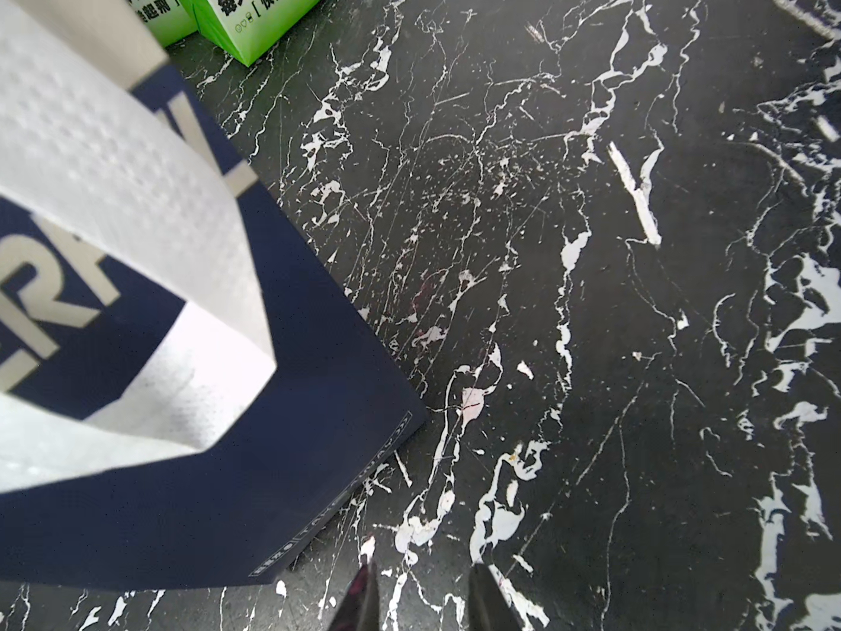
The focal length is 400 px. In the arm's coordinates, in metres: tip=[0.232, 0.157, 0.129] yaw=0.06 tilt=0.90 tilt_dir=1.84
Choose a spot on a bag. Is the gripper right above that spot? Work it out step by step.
Bag: at (71, 340)
Going straight down, the gripper lands at: (483, 563)
Offset right in the image ≈ -0.048 m
Offset up in the image ≈ 0.037 m
Image right, in the arm's axes = (cos(yaw), sin(yaw)) = (cos(0.06), sin(0.06)) = (0.998, 0.060)
Image up, in the arm's axes = (-sin(yaw), cos(yaw)) = (-0.060, 0.998)
Move = offset right × image right + offset up × image up = -0.048 × (0.998, 0.060) + 0.037 × (-0.060, 0.998) = (-0.050, 0.034) m
Target = tip + move = (0.232, 0.157) + (-0.050, 0.034) = (0.182, 0.191) m
Length of the move = √((-0.050)² + 0.034²) = 0.060 m
Lined up (within 0.02 m)? 0.060 ≥ 0.02, so no
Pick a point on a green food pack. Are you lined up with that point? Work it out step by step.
Green food pack: at (241, 24)
Going straight down, the gripper lands at: (483, 563)
Offset right in the image ≈ -0.190 m
Offset up in the image ≈ 0.402 m
Image right, in the arm's axes = (cos(yaw), sin(yaw)) = (cos(0.06), sin(0.06)) = (0.998, 0.060)
Image up, in the arm's axes = (-sin(yaw), cos(yaw)) = (-0.060, 0.998)
Move = offset right × image right + offset up × image up = -0.190 × (0.998, 0.060) + 0.402 × (-0.060, 0.998) = (-0.214, 0.390) m
Target = tip + move = (0.232, 0.157) + (-0.214, 0.390) = (0.018, 0.547) m
Length of the move = √((-0.214)² + 0.390²) = 0.445 m
Lined up (within 0.02 m)? 0.445 ≥ 0.02, so no
